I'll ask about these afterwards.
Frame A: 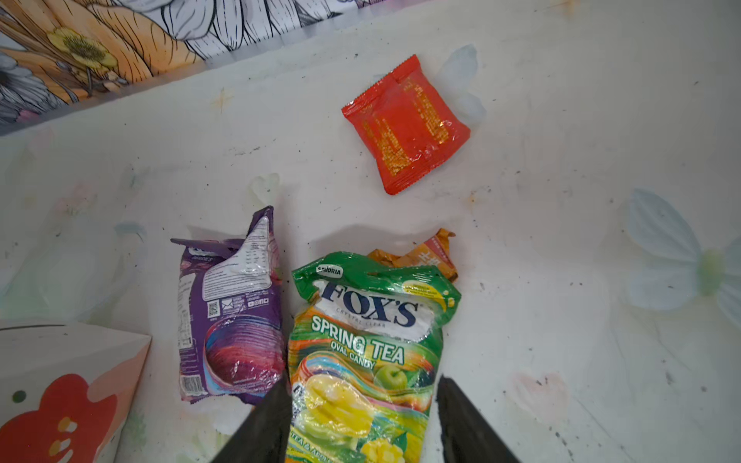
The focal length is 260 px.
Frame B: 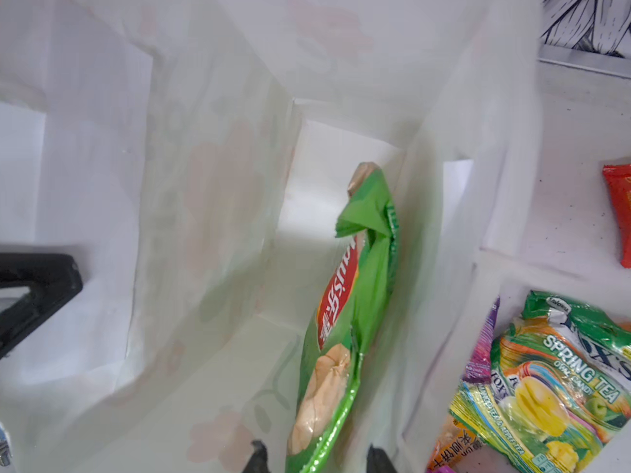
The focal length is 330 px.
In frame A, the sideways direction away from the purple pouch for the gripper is right.
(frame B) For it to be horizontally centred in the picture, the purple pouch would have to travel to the left.
